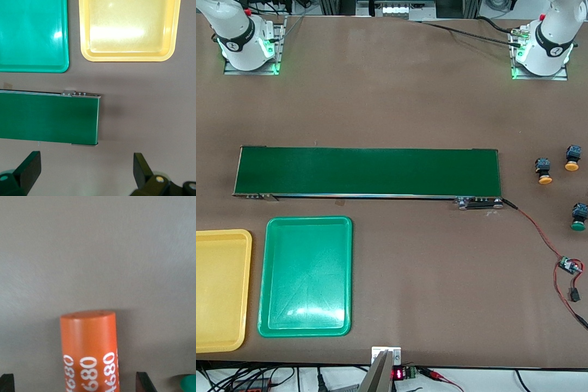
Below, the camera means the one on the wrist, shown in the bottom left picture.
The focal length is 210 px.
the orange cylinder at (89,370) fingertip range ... 1.4 cm
